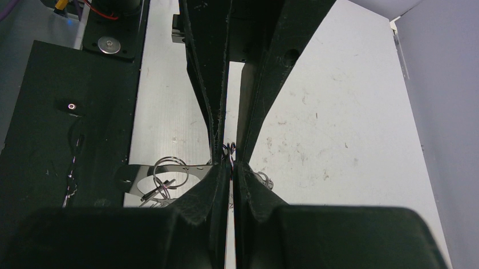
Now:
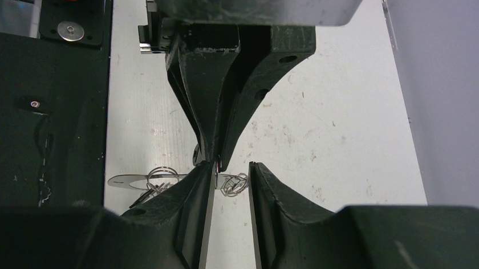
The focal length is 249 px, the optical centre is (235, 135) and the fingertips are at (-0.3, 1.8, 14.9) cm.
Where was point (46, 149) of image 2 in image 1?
[77, 147]
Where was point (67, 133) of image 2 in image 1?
[96, 135]
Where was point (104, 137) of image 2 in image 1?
[129, 141]
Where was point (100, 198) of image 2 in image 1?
[120, 198]
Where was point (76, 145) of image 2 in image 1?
[103, 147]
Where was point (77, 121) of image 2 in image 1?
[106, 124]
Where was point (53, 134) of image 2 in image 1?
[85, 134]
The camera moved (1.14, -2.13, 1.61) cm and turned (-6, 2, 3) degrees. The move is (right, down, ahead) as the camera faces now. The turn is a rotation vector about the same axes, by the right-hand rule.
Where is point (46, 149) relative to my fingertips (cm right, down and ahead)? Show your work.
Same point in image 1: (77, 147)
Lens distortion: small
Without the rotation = (77, 147) rotated by (6, -2, -3) degrees = (65, 130)
Parallax in x = 65 − 46 = 19 px
Pixels from centre = 65 − 235 = -170 px
Depth = (focal length × move right − pixels from centre × move ahead) ÷ parallax = (249 × 1.14 − (-170) × 1.61) ÷ 19 = (283.86 − (-273.7)) ÷ 19 = 557.56 ÷ 19 = 29.3 cm
Right of the camera ≈ -22.7 cm
Down from the camera ≈ 1.6 cm
From the fingertips = (right, down, depth) − fingertips = (-22.7, 1.6, 29.3) − (-0.3, 1.8, 14.9) = (-22.4, -0.2, 14.4) cm
Between the fingers? no
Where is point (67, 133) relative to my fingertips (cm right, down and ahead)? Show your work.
Same point in image 1: (96, 135)
Lens distortion: small
Without the rotation = (96, 135) rotated by (6, -2, -3) degrees = (83, 116)
Parallax in y = 116 − 133 = -17 px
Pixels from centre = 116 − 135 = -19 px
Depth = (focal length × move down − pixels from centre × move ahead) ÷ parallax = (249 × (-2.13) − (-19) × 1.61) ÷ (-17) = (-530.37 − (-30.59)) ÷ (-17) = -499.78 ÷ (-17) = 29.4 cm
Right of the camera ≈ -20.3 cm
Down from the camera ≈ -0.2 cm
From the fingertips = (right, down, depth) − fingertips = (-20.3, -0.2, 29.4) − (-0.3, 1.8, 14.9) = (-20.0, -2.0, 14.5) cm
Between the fingers? no
